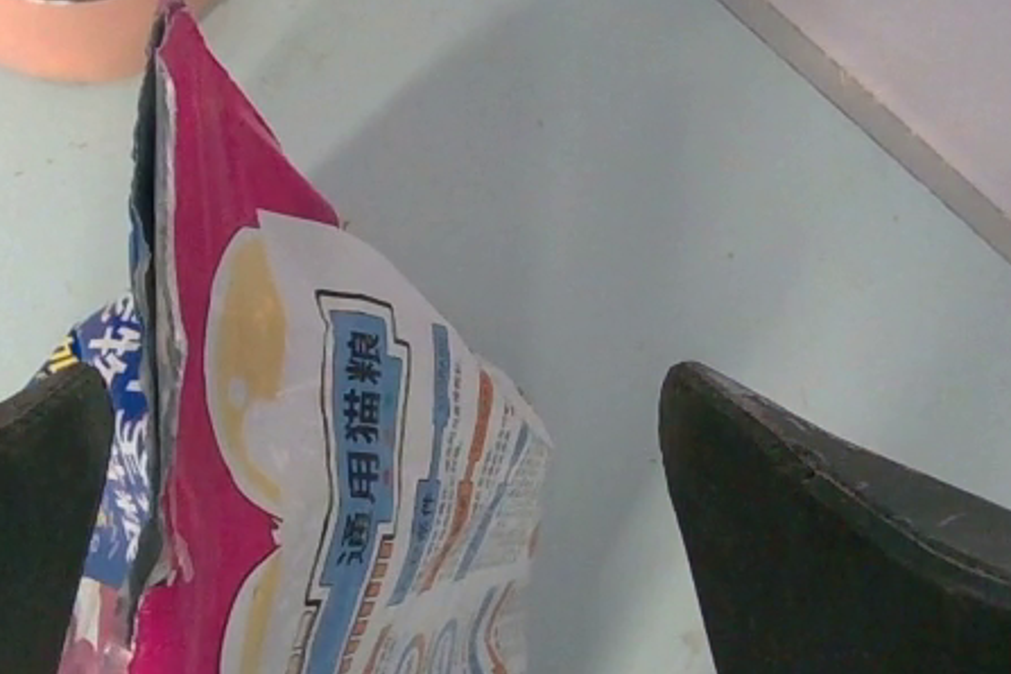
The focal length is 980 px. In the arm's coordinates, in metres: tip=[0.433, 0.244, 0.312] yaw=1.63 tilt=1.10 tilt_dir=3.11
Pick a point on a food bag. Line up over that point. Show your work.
Food bag: pixel (344, 448)
Spot straight below the gripper: (339, 404)
Gap right in the picture ~ 0.001 m
Gap up in the picture ~ -0.009 m
Picture right, in the arm's axes = (cos(yaw), sin(yaw)) = (cos(1.63), sin(1.63)) = (-0.059, 0.998)
Picture up, in the arm's axes = (-sin(yaw), cos(yaw)) = (-0.998, -0.059)
Move = gap right * picture right + gap up * picture up = 0.001 * (-0.059, 0.998) + (-0.009) * (-0.998, -0.059) = (0.009, 0.002) m
Target = tip + move = (0.433, 0.244) + (0.009, 0.002) = (0.442, 0.246) m
Length of the move = sqrt(0.009**2 + 0.002**2) = 0.009 m
Lined up already (within 0.02 m)? 0.009 < 0.02, so yes
